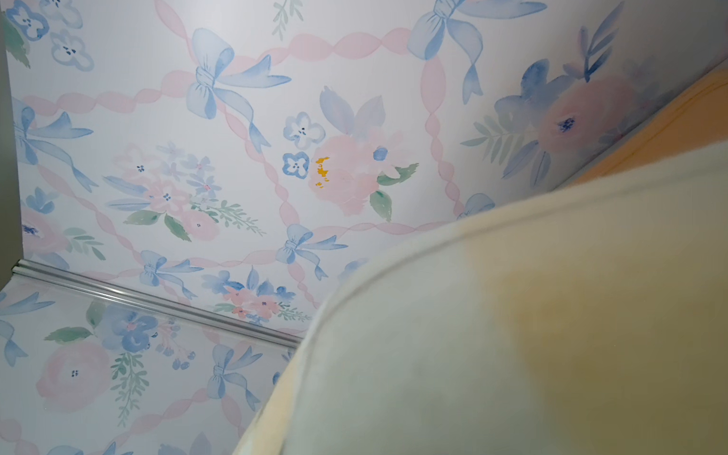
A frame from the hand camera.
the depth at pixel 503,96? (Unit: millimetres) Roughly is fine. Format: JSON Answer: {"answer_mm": 547}
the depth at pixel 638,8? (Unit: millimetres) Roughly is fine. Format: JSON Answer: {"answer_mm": 469}
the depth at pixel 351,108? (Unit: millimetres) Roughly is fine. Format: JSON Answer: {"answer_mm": 555}
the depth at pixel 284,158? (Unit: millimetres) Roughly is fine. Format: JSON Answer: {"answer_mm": 623}
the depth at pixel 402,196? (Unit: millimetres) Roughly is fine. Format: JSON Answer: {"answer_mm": 694}
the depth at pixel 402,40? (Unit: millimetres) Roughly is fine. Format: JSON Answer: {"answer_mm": 481}
